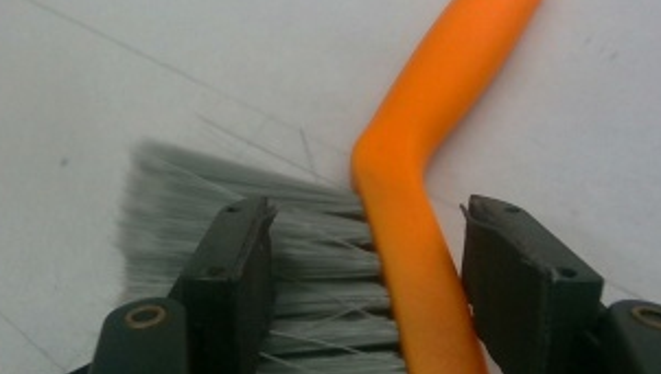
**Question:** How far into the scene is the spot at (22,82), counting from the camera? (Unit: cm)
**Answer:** 17.4 cm

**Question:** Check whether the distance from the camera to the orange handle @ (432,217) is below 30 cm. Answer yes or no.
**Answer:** yes

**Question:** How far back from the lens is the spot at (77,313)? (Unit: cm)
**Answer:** 12.9 cm

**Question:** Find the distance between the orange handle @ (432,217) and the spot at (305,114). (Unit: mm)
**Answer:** 64 mm

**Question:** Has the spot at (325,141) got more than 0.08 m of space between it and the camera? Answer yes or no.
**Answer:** yes

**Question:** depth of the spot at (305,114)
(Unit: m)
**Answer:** 0.153 m

